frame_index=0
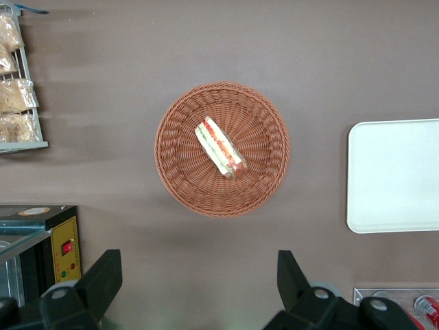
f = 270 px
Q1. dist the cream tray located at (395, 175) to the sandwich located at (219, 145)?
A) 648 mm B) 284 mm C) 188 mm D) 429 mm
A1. D

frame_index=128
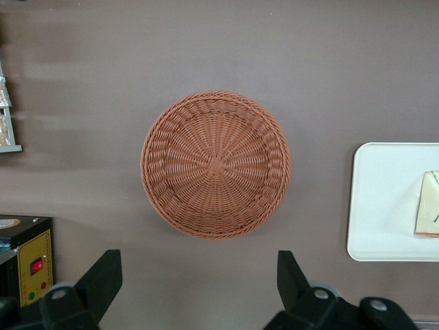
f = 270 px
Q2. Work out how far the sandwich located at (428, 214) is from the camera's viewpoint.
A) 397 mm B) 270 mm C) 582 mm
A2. C

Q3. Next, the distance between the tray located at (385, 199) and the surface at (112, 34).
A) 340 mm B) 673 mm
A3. B

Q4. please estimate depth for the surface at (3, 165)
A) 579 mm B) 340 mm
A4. A

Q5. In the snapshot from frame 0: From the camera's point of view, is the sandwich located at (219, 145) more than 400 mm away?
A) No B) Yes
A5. B

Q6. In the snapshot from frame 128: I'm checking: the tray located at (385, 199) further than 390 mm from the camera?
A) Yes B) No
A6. A

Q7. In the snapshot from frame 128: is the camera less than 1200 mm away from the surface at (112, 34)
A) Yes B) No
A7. A

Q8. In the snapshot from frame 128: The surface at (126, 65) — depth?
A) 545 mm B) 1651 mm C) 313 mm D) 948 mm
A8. A

